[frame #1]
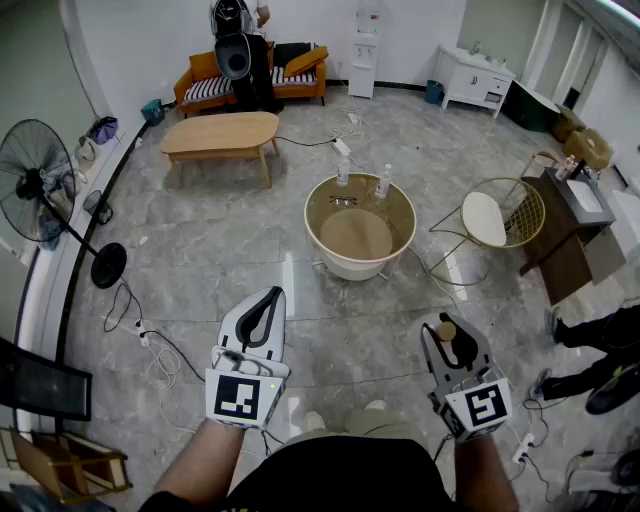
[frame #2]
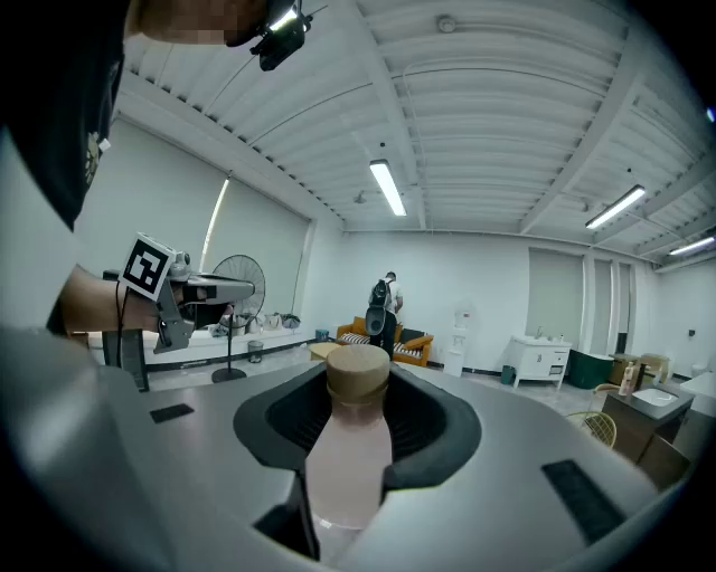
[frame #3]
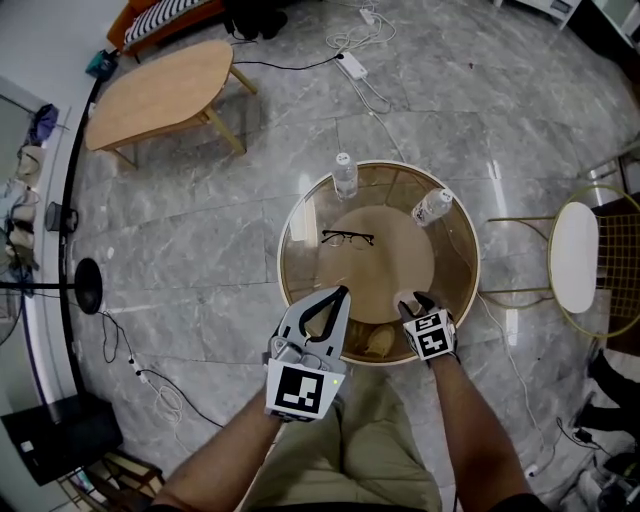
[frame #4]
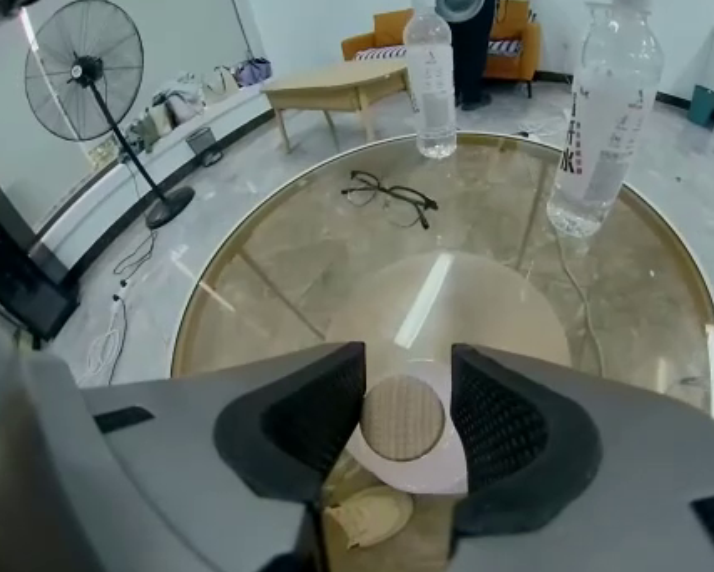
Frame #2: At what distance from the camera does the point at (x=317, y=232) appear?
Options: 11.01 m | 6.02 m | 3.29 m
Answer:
3.29 m
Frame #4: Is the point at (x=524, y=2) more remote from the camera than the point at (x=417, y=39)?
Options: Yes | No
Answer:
Yes
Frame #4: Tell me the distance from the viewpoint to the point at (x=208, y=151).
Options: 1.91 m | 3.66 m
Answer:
1.91 m
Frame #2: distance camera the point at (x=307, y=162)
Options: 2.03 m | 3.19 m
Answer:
2.03 m
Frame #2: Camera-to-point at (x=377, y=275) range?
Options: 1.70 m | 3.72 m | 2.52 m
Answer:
3.72 m
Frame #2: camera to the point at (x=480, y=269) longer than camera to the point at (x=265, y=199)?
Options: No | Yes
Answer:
Yes
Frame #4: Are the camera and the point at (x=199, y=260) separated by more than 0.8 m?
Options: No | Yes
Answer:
Yes
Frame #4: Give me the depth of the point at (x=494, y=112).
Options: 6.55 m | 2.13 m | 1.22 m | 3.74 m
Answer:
1.22 m
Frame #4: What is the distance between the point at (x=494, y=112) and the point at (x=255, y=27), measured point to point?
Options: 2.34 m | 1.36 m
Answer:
2.34 m
